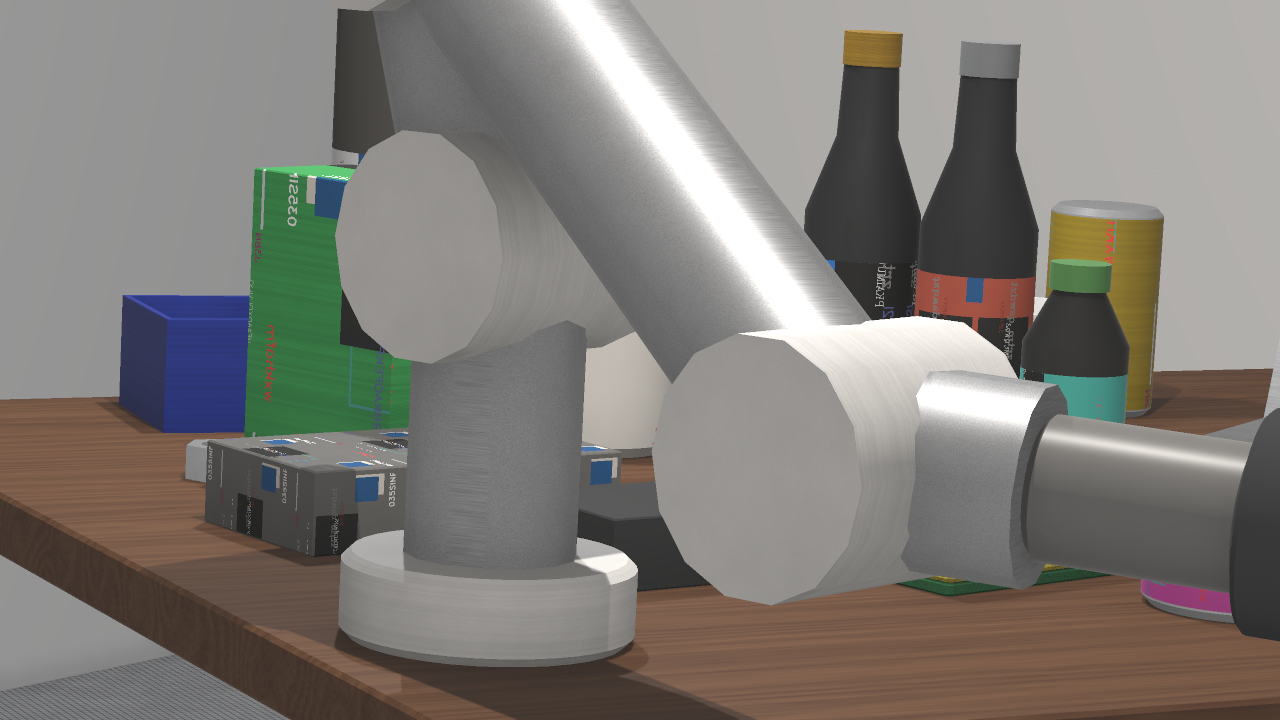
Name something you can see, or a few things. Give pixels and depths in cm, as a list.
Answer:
- bin [185,361]: 209.2 cm

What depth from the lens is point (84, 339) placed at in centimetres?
497.4

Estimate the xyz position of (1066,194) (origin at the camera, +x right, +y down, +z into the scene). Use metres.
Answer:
(0.521, -0.202, 4.851)

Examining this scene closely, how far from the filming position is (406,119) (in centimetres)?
158.2

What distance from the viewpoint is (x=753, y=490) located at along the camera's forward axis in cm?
134.3

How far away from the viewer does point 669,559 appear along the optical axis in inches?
68.42

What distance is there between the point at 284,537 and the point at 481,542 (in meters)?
0.231

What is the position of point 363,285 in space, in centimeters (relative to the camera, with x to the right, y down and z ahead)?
(-11.0, -3.0, 158.2)

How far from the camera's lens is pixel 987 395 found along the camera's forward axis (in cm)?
134.2

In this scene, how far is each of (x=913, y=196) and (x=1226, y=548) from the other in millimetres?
750

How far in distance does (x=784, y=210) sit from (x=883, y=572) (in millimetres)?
156

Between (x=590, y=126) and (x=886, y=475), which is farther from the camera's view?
(x=590, y=126)

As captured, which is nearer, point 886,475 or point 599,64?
point 886,475

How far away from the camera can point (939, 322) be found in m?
1.400

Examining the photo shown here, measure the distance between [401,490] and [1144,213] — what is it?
0.672 meters

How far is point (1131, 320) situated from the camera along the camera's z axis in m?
2.317

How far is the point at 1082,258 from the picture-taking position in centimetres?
231.3

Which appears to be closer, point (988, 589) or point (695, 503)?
point (695, 503)
